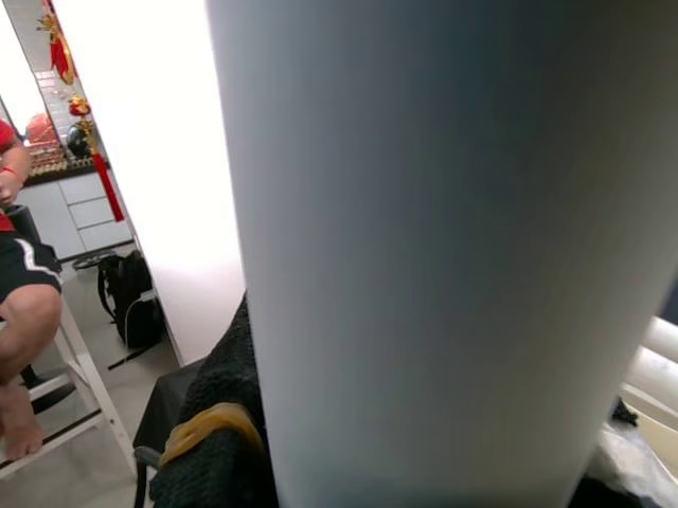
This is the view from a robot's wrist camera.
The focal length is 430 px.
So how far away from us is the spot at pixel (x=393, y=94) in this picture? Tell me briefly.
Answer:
About 0.046 m.
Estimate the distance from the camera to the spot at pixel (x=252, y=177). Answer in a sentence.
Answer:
That's 0.056 m.
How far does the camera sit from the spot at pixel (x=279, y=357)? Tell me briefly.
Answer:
0.063 m, roughly.
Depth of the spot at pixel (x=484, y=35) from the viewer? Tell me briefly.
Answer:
Around 0.044 m.
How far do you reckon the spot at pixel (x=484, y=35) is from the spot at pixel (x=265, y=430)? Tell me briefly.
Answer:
About 0.064 m, straight-line.
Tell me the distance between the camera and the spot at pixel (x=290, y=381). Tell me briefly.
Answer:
Somewhere near 0.063 m.
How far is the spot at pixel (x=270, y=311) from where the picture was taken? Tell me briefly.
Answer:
Approximately 0.062 m.
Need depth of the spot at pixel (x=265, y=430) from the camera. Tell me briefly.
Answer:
Estimated at 0.070 m.
